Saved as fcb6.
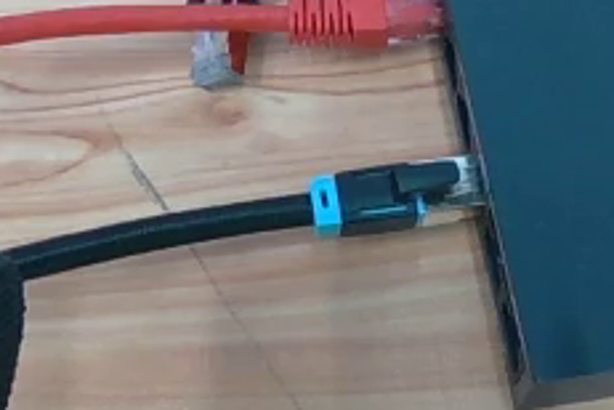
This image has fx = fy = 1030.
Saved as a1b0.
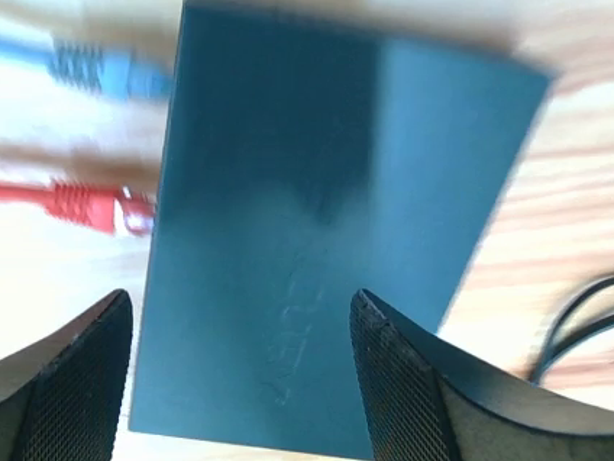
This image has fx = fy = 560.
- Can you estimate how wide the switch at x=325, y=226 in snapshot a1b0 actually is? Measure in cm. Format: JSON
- {"result_cm": 9.7}
